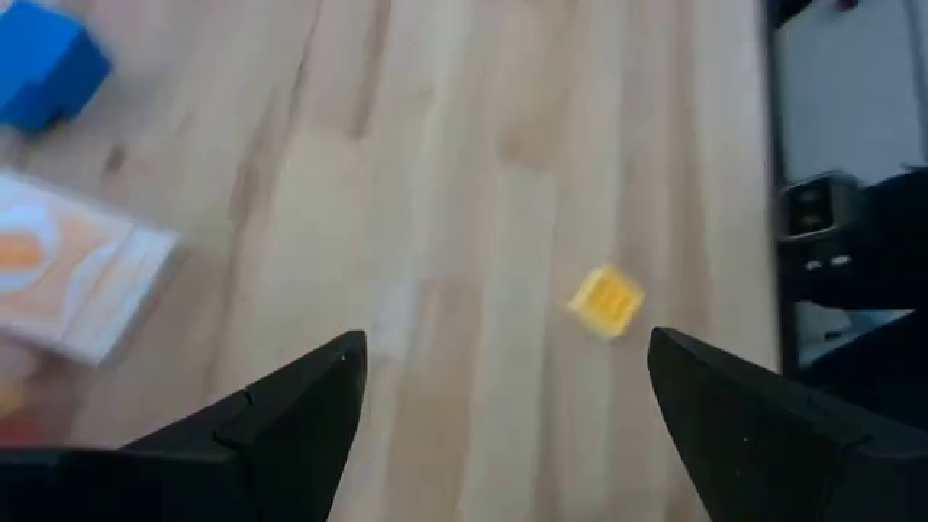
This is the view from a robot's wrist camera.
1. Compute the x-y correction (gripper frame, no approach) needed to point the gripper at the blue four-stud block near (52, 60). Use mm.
It's 212 millimeters to the left and 72 millimeters up.
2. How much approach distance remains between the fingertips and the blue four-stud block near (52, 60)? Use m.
Something like 0.148 meters.
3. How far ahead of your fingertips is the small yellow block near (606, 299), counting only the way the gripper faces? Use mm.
About 173 millimeters along the axis.
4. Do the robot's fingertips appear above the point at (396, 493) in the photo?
Yes.
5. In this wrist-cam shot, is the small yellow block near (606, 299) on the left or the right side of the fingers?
I'm going with right.
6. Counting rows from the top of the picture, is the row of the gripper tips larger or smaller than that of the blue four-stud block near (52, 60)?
The row number is larger for the gripper tips.
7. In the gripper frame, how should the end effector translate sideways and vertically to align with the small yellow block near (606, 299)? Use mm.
The sideways and vertical offset from the gripper's axis to the small yellow block near (606, 299) is 76 millimeters to the right and 65 millimeters down.
